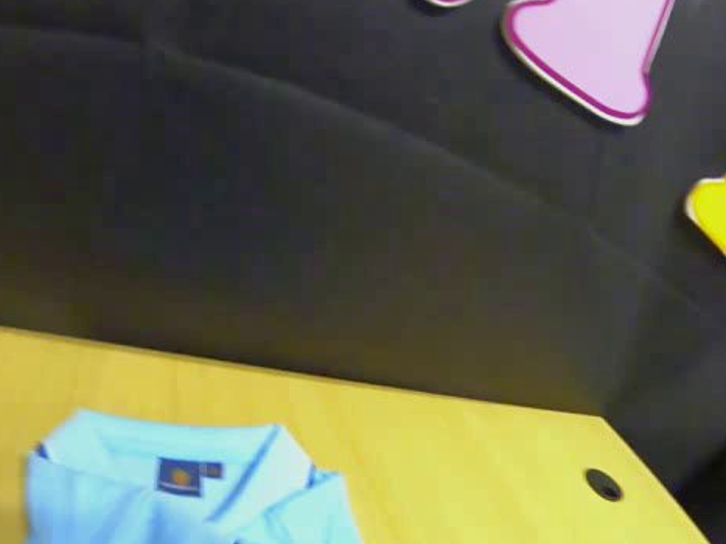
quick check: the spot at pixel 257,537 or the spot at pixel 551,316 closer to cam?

spot at pixel 257,537

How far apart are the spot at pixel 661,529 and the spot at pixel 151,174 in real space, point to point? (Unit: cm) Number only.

52.8

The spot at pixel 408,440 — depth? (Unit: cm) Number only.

35.3

